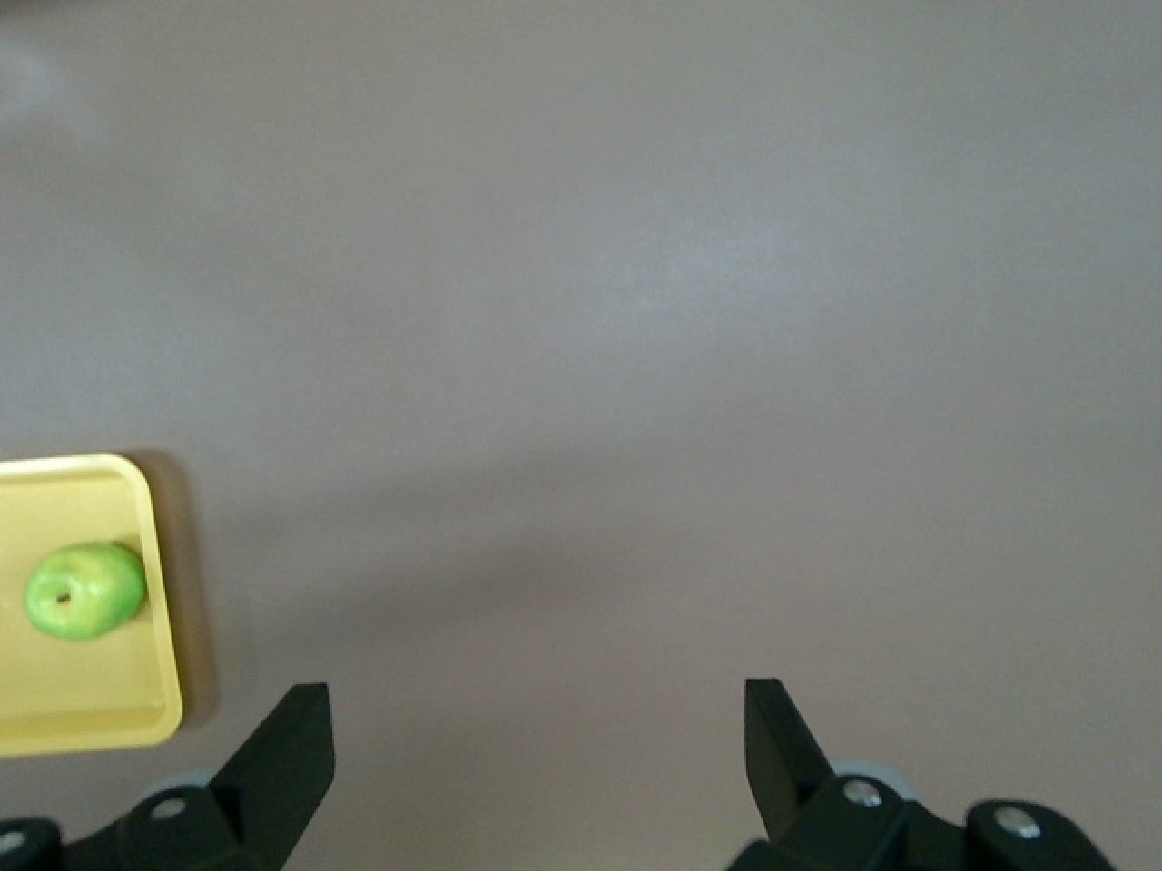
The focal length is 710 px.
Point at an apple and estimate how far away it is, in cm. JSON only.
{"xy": [84, 588], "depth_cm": 56.6}
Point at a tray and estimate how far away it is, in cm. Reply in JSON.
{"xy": [73, 699], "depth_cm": 64.5}
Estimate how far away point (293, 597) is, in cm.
63.5
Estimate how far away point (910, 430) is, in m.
0.607
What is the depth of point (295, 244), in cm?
59.6
